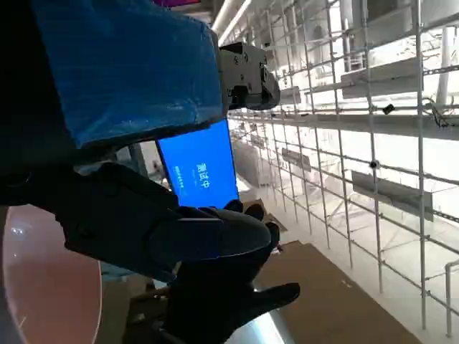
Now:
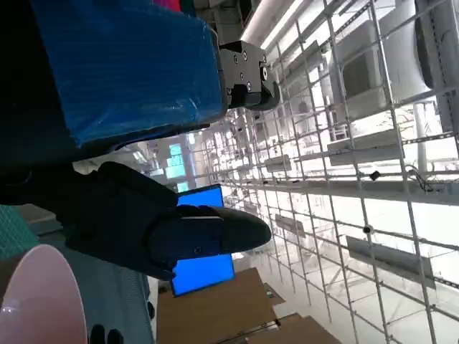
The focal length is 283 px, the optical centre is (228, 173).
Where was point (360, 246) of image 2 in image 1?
[364, 181]
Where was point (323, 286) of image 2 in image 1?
[325, 217]
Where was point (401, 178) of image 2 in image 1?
[416, 112]
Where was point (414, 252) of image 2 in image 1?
[417, 187]
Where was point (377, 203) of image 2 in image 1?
[387, 138]
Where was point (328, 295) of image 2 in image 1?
[328, 225]
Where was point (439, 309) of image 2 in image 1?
[433, 239]
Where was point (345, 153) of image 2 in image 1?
[359, 85]
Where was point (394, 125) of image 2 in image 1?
[417, 54]
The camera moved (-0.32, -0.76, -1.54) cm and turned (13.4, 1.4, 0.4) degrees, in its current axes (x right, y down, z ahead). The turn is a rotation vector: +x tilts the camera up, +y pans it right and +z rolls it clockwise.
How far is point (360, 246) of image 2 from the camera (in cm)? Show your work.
Match in image 1: (364, 181)
Lens distortion: small
Without the rotation = (364, 181) rotated by (-13.4, -1.4, -0.4) degrees = (360, 247)
Shift in y = 247 - 246 = 1 px, too small to triangulate
Estimated depth ≈ 310.4 cm
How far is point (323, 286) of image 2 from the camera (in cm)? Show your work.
Match in image 1: (325, 217)
Lens distortion: small
Without the rotation = (325, 217) rotated by (-13.4, -1.4, -0.4) degrees = (324, 287)
Shift in x = 324 - 323 = 1 px, too small to triangulate
Estimated depth ≈ 375.0 cm
